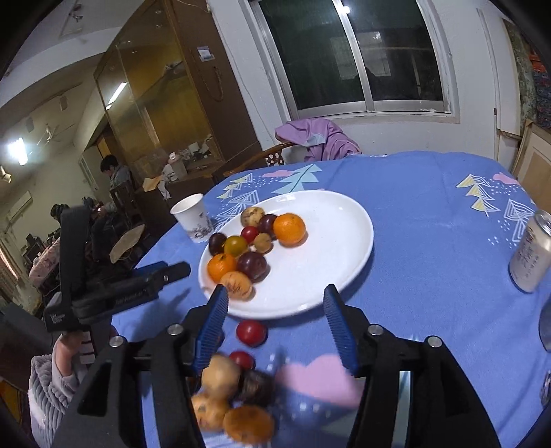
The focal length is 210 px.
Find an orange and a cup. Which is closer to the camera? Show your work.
Orange: pixel (289, 229), depth ≈ 29.9 cm
Cup: pixel (190, 213), depth ≈ 38.1 cm
Depths: 29.9 < 38.1
Closer: orange
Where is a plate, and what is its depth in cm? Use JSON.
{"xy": [335, 251], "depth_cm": 28.3}
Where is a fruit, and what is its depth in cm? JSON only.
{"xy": [220, 263], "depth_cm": 27.6}
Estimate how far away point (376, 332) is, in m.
0.073
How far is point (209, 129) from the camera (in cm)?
105.3
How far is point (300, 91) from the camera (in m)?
1.229
